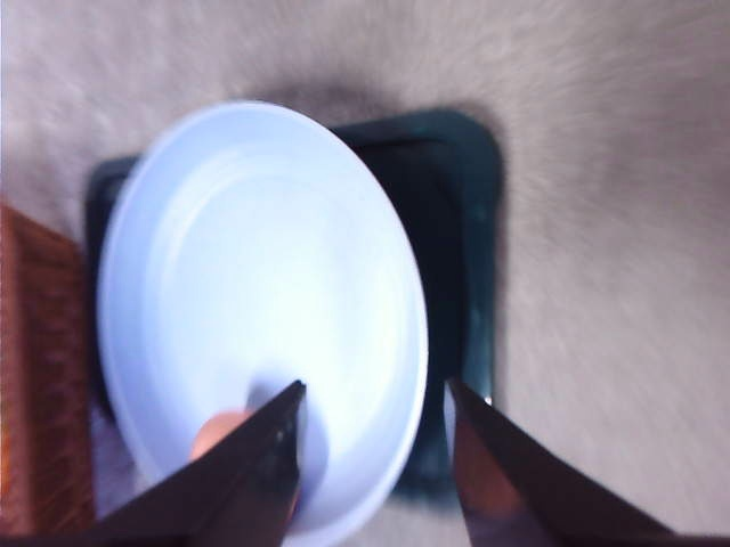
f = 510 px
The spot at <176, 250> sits 27.9 cm from the camera.
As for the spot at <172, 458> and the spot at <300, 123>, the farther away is the spot at <172, 458>.
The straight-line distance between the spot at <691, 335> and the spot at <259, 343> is 18.5 cm.
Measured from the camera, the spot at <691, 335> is 16.5 cm away.
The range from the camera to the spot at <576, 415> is 18.6 cm.
